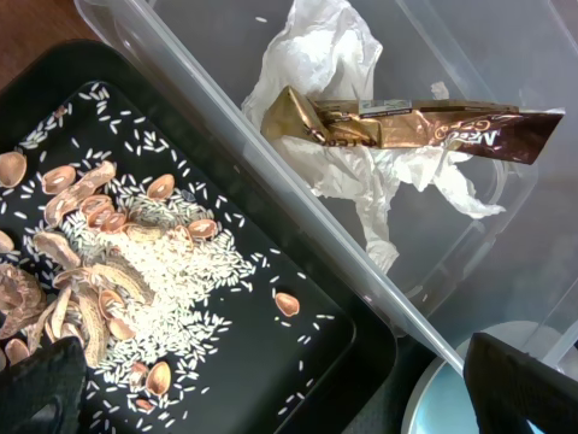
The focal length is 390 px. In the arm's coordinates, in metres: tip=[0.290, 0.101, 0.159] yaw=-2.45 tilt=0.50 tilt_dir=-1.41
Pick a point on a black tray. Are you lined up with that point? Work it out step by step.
Black tray: at (252, 375)
Where the gripper would land: (208, 261)
Gap right in the picture ≈ 0.030 m
Gap up in the picture ≈ -0.081 m
Picture right, in the arm's axes = (cos(yaw), sin(yaw)) = (cos(-2.45), sin(-2.45)) = (-0.770, -0.638)
Picture up, in the arm's axes = (-sin(yaw), cos(yaw)) = (0.638, -0.770)
Move = gap right * picture right + gap up * picture up = 0.030 * (-0.770, -0.638) + (-0.081) * (0.638, -0.770) = (-0.075, 0.043) m
Target = tip + move = (0.290, 0.101) + (-0.075, 0.043) = (0.215, 0.144) m
Distance to move = sqrt((-0.075)^2 + 0.043^2) = 0.086 m
Lined up (within 0.02 m)? 0.086 >= 0.02, so no
